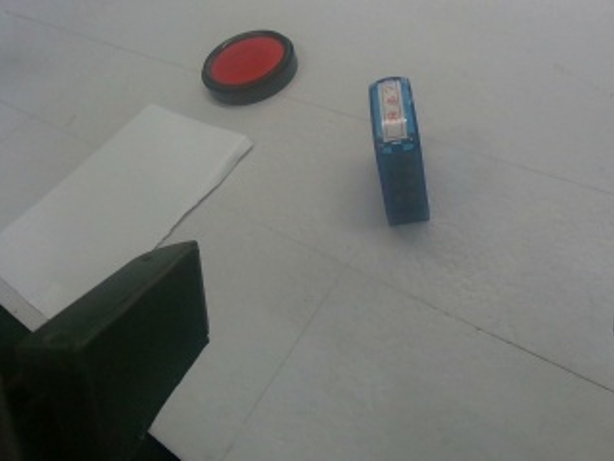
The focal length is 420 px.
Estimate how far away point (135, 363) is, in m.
0.07
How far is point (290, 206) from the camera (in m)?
0.23
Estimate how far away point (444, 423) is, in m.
0.16
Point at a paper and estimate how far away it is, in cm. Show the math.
Pixel: (102, 219)
Edge pixels: (17, 290), (210, 126)
Size in the image = √((210 − 17)² + (290 − 126)²) = 253 px
True size ≈ 14.8 cm
Depth = focal length × true size / size in the image = 420 × 14.8 / 253 = 24.6 cm
